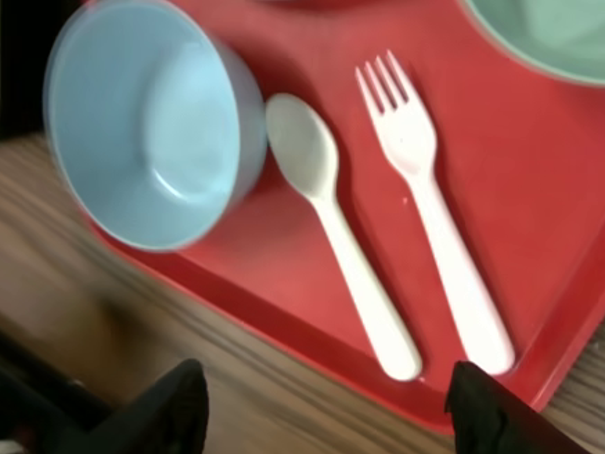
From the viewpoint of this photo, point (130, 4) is 20.4 centimeters away.
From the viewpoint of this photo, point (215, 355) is 30.1 centimeters away.
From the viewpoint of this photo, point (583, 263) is 19.0 centimeters away.
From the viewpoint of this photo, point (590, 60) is 16.1 centimeters away.
